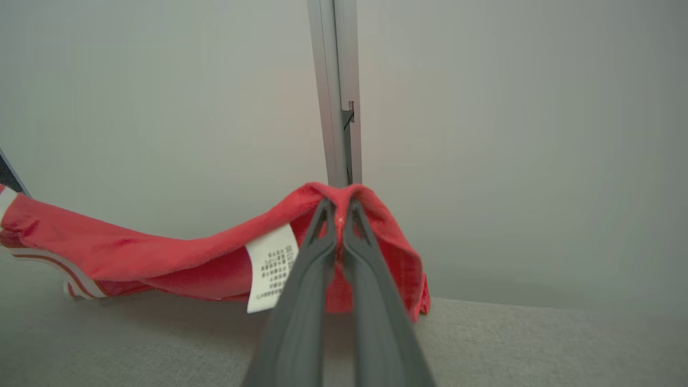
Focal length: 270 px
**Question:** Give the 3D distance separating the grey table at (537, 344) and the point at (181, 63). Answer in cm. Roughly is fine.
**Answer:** about 60 cm

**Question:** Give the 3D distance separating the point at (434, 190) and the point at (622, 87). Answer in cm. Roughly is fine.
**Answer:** about 28 cm

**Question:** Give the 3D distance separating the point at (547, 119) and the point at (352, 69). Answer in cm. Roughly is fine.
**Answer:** about 29 cm

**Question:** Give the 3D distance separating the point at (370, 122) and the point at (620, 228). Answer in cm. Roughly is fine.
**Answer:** about 45 cm

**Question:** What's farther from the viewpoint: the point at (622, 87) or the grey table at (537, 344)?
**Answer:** the point at (622, 87)

